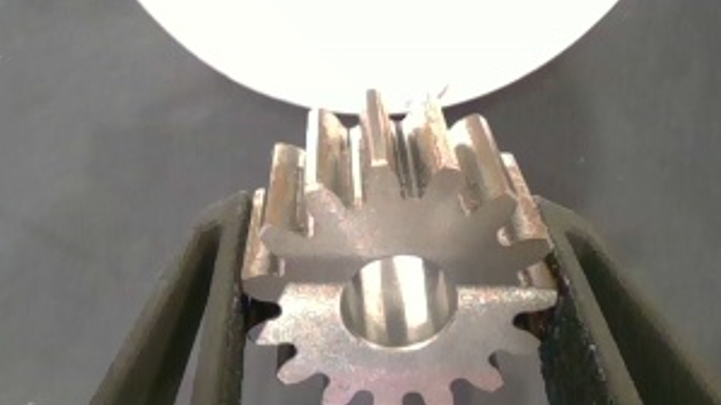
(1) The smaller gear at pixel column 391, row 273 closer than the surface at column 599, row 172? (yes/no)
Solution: Yes.
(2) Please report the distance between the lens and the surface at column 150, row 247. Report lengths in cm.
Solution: 20.7 cm.
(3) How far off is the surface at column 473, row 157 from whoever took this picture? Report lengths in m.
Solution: 0.105 m.
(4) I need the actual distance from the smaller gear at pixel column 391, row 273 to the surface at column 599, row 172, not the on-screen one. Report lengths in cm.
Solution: 12.4 cm.
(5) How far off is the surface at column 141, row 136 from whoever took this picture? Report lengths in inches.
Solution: 7.7 in.
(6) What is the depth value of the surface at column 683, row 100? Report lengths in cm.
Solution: 21.5 cm.
